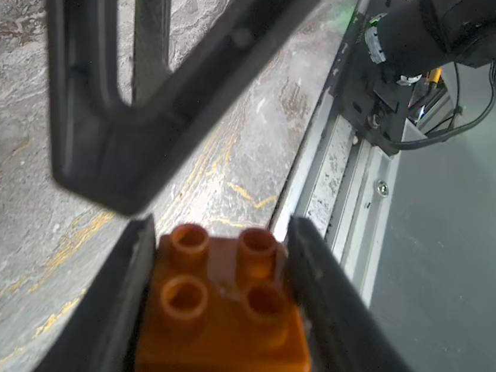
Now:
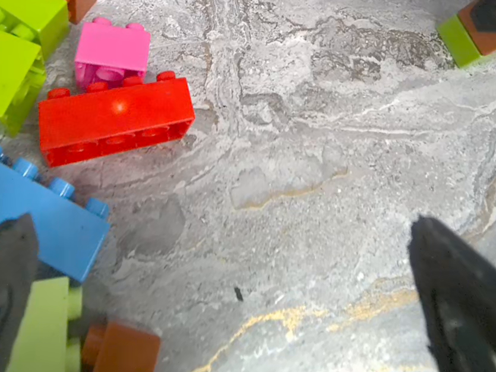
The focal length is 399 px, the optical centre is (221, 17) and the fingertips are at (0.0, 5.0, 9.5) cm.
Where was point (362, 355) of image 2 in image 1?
[65, 292]
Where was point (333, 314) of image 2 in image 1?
[31, 276]
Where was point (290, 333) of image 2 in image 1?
out of view
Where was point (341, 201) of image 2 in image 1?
[26, 172]
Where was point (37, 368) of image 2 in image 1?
out of view
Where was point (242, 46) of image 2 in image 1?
out of view
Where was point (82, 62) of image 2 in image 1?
out of view
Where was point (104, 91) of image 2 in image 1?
out of view
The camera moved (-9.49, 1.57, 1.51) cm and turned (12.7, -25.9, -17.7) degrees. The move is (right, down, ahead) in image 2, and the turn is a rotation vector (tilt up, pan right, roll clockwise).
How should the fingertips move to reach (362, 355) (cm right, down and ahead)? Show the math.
Match in image 1: (65, 292)
Lens distortion: small
With the camera's turn undone = (65, 292) rotated by (-12.7, 25.9, 17.7) degrees = (148, 359)
Disparity in x = 148 − 362 = -214 px
Pixels from centre = 148 − 221 = -73 px
Depth = (focal length × move right − pixels from centre × move ahead) ÷ disparity = (399 × (-9.49) − (-73) × 1.51) ÷ (-214) = (-3786.51 − (-110.23)) ÷ (-214) = -3676.28 ÷ (-214) = 17.2 cm
Right of the camera ≈ 6.1 cm
Down from the camera ≈ 13.7 cm
Offset = (right, down, depth) − fingertips = (6.1, 13.7, 17.2) − (0.0, 5.0, 9.5) = (6.1, 8.7, 7.7) cm
Would closing now pinch that exact spot? no
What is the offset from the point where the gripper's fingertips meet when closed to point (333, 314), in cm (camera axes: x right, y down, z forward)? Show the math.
Match in image 1: (31, 276)
Lens distortion: small
With the camera's turn undone = (31, 276) rotated by (-12.7, 25.9, 17.7) degrees = (128, 321)
Disparity in x = 128 − 333 = -205 px
Pixels from centre = 128 − 221 = -93 px
Depth = (focal length × move right − pixels from centre × move ahead) ÷ disparity = (399 × (-9.49) − (-93) × 1.51) ÷ (-205) = (-3786.51 − (-140.43)) ÷ (-205) = -3646.08 ÷ (-205) = 17.8 cm
Right of the camera ≈ 5.0 cm
Down from the camera ≈ 12.4 cm
Offset = (right, down, depth) − fingertips = (5.0, 12.4, 17.8) − (0.0, 5.0, 9.5) = (5.0, 7.4, 8.3) cm
Would closing now pinch that exact spot? no
